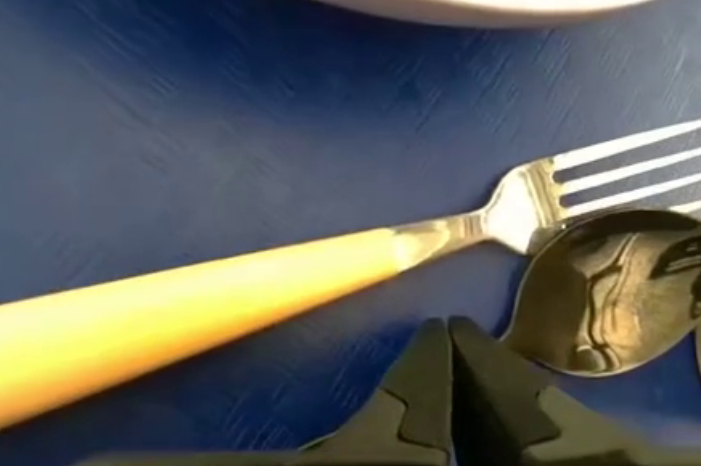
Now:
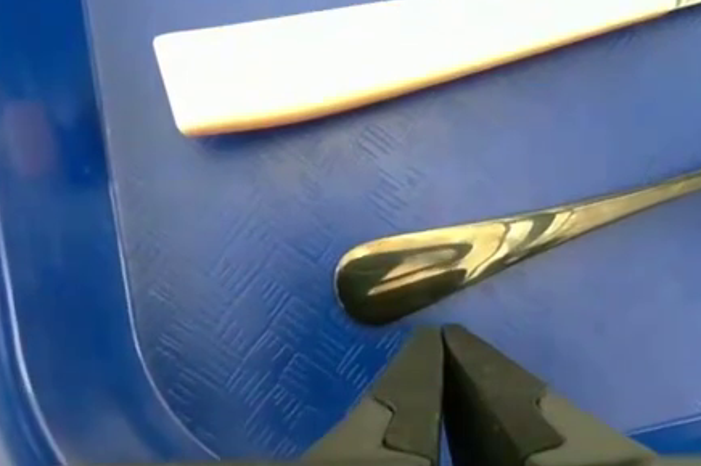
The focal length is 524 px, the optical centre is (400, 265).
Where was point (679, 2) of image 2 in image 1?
[395, 266]
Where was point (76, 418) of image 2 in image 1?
out of view
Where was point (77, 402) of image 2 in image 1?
out of view
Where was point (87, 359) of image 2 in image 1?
out of view
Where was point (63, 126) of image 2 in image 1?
out of view
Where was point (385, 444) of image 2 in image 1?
on the gripper
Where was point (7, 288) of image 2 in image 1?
out of view
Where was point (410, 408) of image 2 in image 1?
on the gripper
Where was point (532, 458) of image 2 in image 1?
on the gripper
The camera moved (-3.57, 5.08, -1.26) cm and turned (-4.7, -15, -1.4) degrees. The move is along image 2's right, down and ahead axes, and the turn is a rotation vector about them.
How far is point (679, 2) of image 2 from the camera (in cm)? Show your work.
Same point in image 1: (395, 266)
Lens distortion: small
Without the rotation = (395, 266) rotated by (4.7, 15, 1.4) degrees = (536, 224)
Shift in y = 224 − 2 = 222 px
Pixels from centre = 224 − 265 = -41 px
Depth = (focal length × move down − pixels from centre × move ahead) ÷ shift = (524 × 5.08 − (-41) × (-1.26)) ÷ 222 = (2661.92 − 51.66) ÷ 222 = 2610.26 ÷ 222 = 11.8 cm
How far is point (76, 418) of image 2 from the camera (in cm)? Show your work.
Same point in image 1: out of view, so can't triangulate
Depth by eye ≈ 9.1 cm
